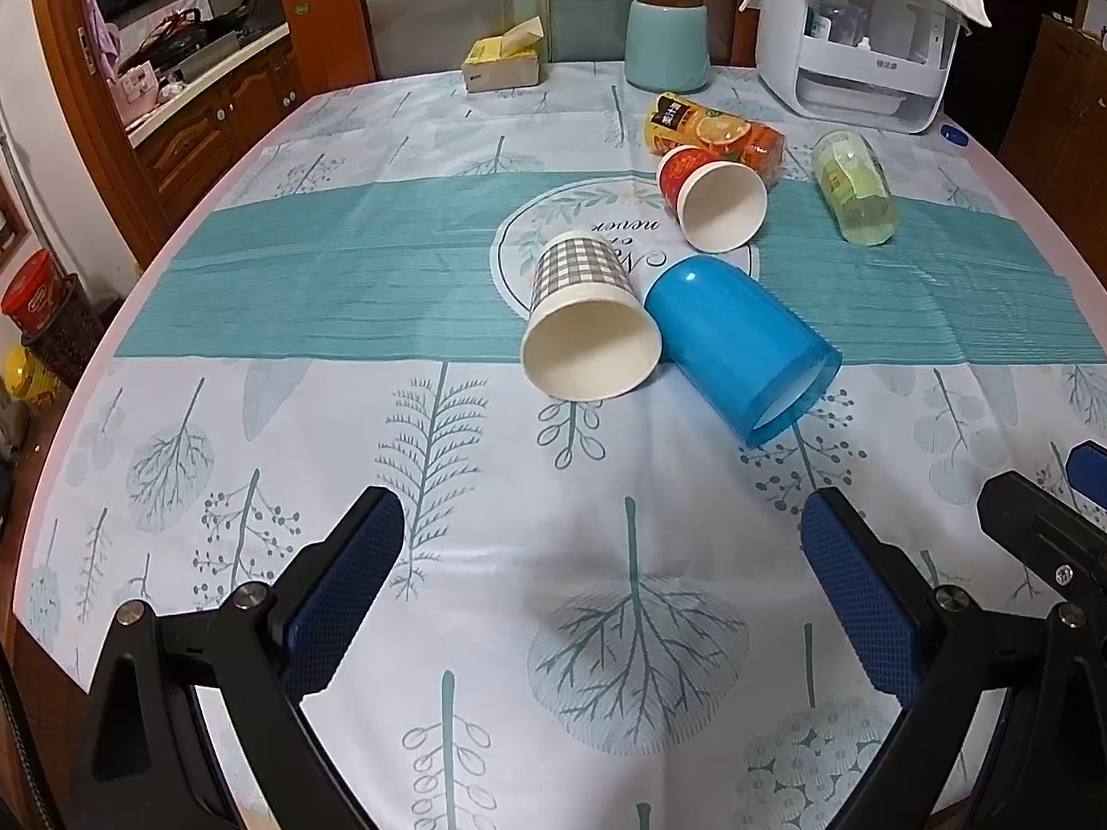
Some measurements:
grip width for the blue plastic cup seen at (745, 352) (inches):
2.5
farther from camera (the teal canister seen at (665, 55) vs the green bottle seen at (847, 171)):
teal canister
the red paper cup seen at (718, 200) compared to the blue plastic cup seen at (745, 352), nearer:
blue plastic cup
